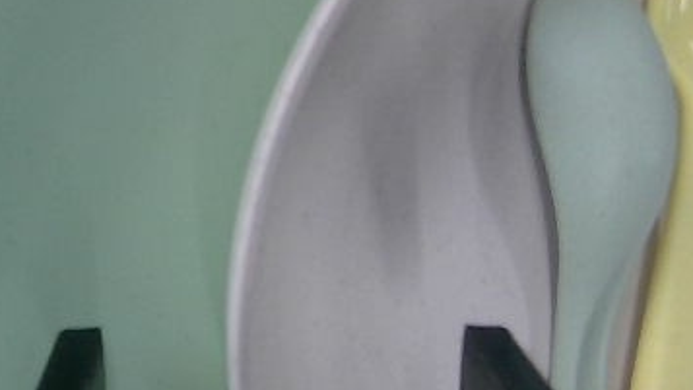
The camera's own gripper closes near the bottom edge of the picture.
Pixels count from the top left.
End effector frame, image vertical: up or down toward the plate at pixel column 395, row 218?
up
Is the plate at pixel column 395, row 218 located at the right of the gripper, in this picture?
yes
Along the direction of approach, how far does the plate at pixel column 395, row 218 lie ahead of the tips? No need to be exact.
0.03 metres
